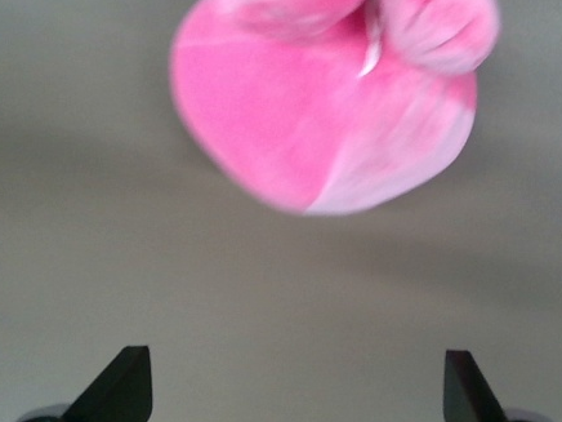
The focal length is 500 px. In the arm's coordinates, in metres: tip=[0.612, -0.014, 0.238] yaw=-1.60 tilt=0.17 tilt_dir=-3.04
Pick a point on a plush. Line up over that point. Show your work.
Plush: at (328, 54)
Going straight down, the gripper lands at: (311, 170)
Gap right in the picture ≈ 0.011 m
Gap up in the picture ≈ 0.094 m
Picture right, in the arm's axes = (cos(yaw), sin(yaw)) = (cos(-1.60), sin(-1.60)) = (-0.029, -1.000)
Picture up, in the arm's axes = (-sin(yaw), cos(yaw)) = (1.000, -0.029)
Move = gap right · picture right + gap up · picture up = 0.011 · (-0.029, -1.000) + 0.094 · (1.000, -0.029) = (0.094, -0.014) m
Goal = tip + move = (0.612, -0.014) + (0.094, -0.014) = (0.706, -0.028) m
Length of the move = √(0.094² + (-0.014)²) = 0.095 m
Lined up before the move (within 0.02 m)? 0.095 ≥ 0.02, so no
